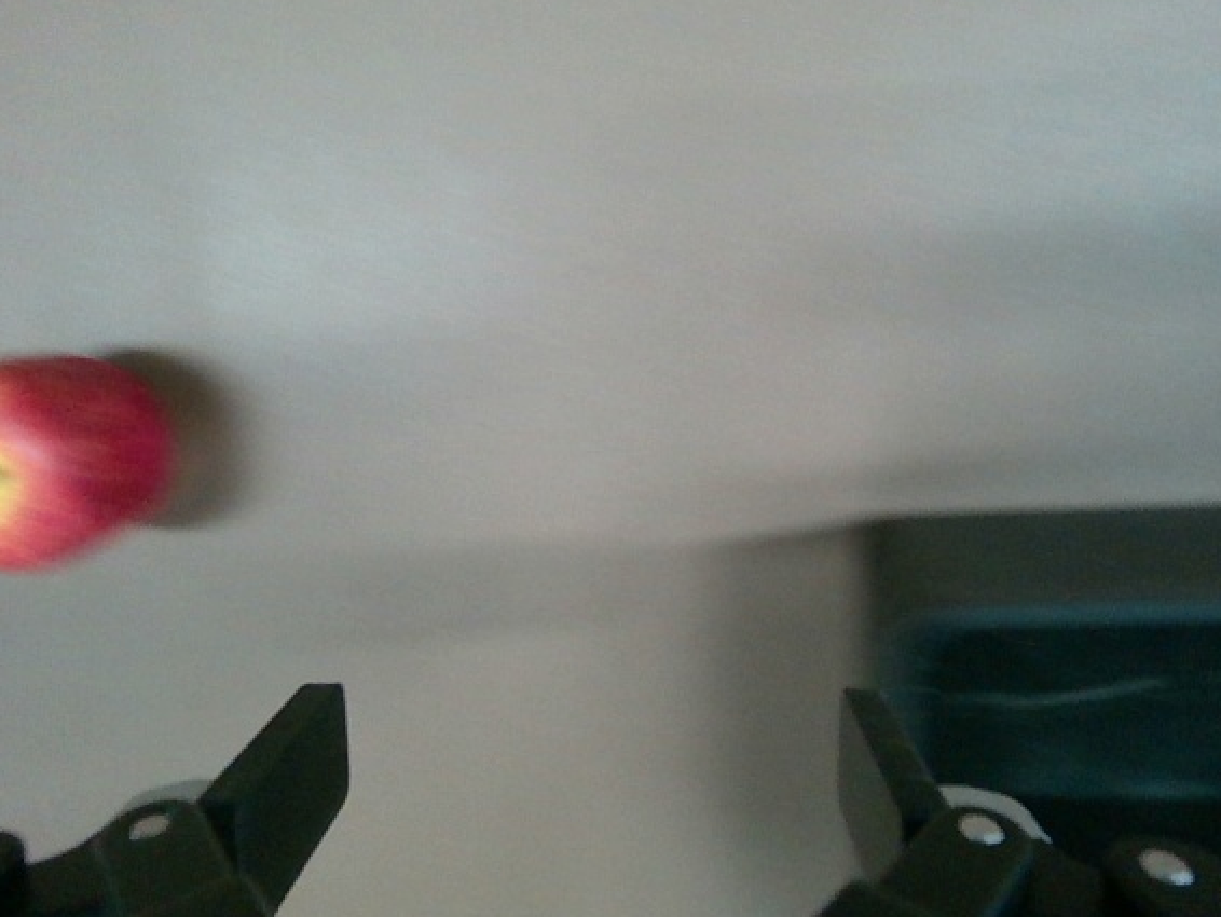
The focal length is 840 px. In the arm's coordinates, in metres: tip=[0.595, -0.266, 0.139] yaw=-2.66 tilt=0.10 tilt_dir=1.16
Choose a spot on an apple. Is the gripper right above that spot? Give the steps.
Apple: pixel (61, 441)
Going straight down, the gripper lands at: (648, 528)
Error right in the picture: about -0.181 m
Error up in the picture: about 0.043 m
Picture right, in the arm's axes = (cos(yaw), sin(yaw)) = (cos(-2.66), sin(-2.66)) = (-0.886, -0.463)
Picture up, in the arm's axes = (-sin(yaw), cos(yaw)) = (0.463, -0.886)
Move = error right * picture right + error up * picture up = -0.181 * (-0.886, -0.463) + 0.043 * (0.463, -0.886) = (0.180, 0.046) m
New position = tip + move = (0.595, -0.266) + (0.180, 0.046) = (0.775, -0.220) m
Distance to move = sqrt(0.180^2 + 0.046^2) = 0.186 m
Lined up (within 0.02 m)? 0.186 >= 0.02, so no
